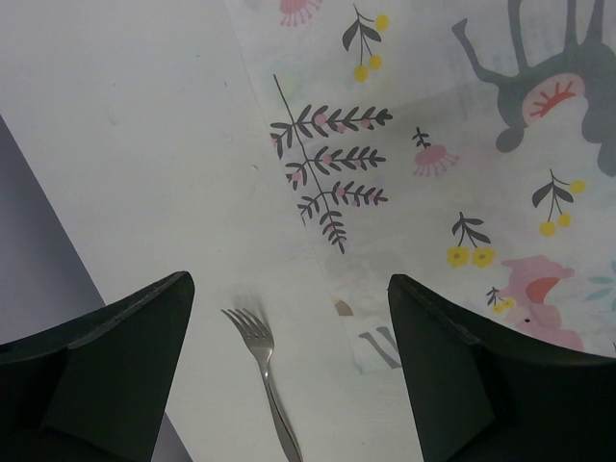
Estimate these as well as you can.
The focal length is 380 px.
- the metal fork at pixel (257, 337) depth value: 31 cm
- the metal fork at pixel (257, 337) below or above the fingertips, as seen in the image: Below
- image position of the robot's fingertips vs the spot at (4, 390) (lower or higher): Higher
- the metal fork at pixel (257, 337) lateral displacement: Left by 3 cm
